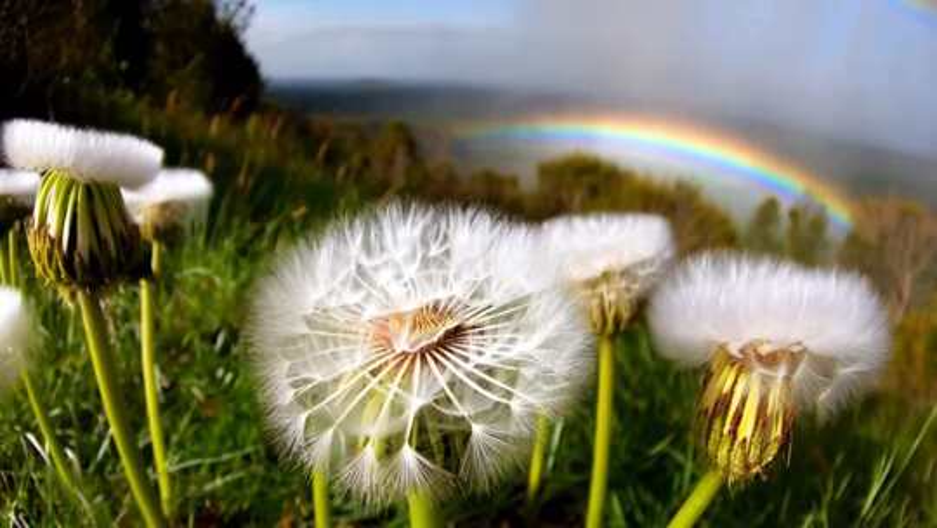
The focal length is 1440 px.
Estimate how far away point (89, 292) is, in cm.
25.4
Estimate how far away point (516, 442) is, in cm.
23.5
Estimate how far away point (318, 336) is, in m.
0.24
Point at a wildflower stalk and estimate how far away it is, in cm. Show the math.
Pixel: (151, 376)
Opposite edges: (155, 240), (165, 514)
Size in pixels = √((165 − 155)² + (514 − 240)²) = 274 px
Real size ≈ 6.0 cm
Depth = focal length × real size / size in pixels = 1440 × 6.0 / 274 = 31.5 cm
